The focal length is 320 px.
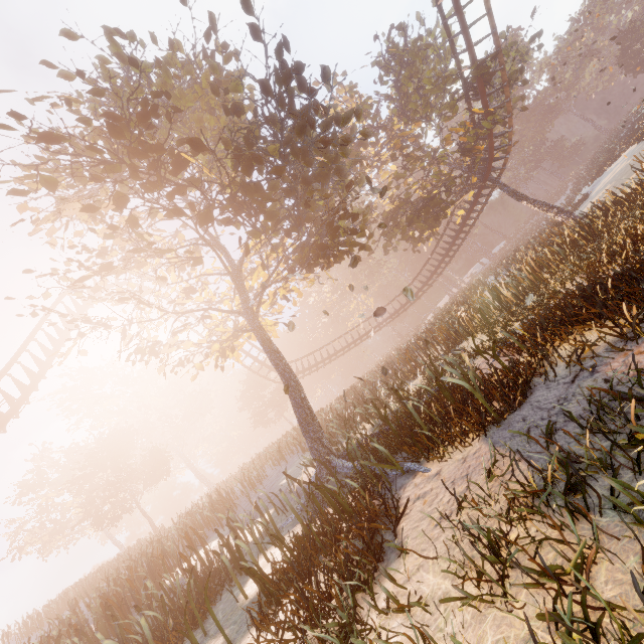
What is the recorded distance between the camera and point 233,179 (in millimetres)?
8703

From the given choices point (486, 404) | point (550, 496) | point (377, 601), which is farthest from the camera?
point (486, 404)

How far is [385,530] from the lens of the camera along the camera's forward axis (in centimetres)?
437

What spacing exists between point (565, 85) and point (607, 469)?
75.6 meters

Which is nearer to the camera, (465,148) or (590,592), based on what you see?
(590,592)

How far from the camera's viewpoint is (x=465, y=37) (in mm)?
17344

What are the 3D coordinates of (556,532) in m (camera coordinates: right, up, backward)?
(1.79, -1.61, -2.46)

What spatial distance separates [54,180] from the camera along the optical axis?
6.99 metres

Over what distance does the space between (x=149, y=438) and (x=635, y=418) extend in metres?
49.0

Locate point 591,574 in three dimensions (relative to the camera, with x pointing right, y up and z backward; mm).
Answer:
(1691, -1584, -2023)

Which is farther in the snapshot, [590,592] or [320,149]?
[320,149]

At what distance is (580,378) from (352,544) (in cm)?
364

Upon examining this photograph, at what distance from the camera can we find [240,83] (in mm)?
8469

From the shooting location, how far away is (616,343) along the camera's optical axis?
4031mm

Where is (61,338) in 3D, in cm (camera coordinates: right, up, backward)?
(-1574, -100, -1948)

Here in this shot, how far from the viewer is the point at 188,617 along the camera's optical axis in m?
5.85

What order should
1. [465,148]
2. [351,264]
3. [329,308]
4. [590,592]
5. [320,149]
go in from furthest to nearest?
[329,308] > [465,148] > [320,149] > [351,264] > [590,592]

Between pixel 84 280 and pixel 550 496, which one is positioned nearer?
pixel 550 496

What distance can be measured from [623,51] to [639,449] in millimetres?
68379

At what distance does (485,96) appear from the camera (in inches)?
750

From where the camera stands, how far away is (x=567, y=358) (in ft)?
16.6

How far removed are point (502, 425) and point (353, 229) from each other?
829cm

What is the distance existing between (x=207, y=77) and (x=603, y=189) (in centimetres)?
3154
